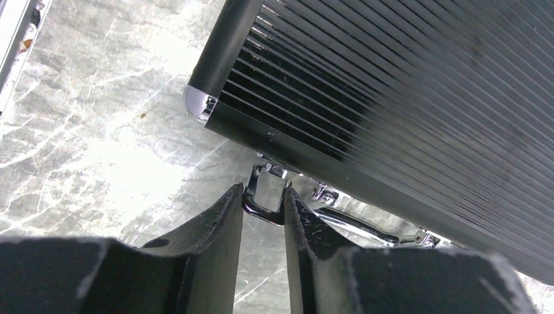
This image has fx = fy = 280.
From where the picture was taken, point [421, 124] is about 5.7 inches away.
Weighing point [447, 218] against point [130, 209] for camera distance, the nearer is point [447, 218].
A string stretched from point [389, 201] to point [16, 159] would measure 8.7 inches.
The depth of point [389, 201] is 6.1 inches.
